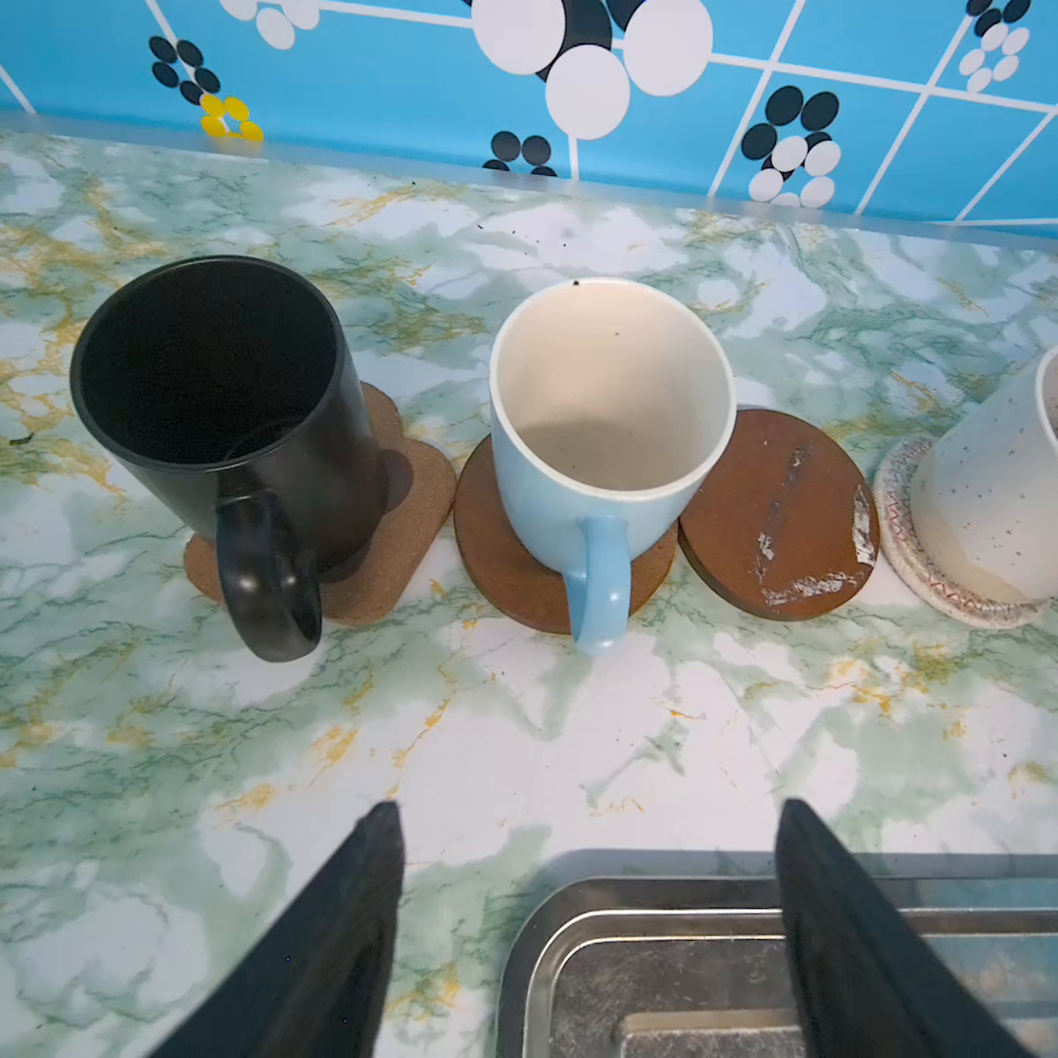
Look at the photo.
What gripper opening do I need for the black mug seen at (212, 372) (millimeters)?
72 millimeters, roughly.
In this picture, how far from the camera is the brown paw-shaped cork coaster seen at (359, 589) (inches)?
About 10.4 inches from the camera.
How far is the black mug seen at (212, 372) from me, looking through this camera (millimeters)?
Approximately 233 millimeters.
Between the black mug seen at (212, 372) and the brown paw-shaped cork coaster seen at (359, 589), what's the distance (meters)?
Roughly 0.101 meters in a straight line.
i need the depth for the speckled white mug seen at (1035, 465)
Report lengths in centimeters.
23.3 centimeters from the camera.
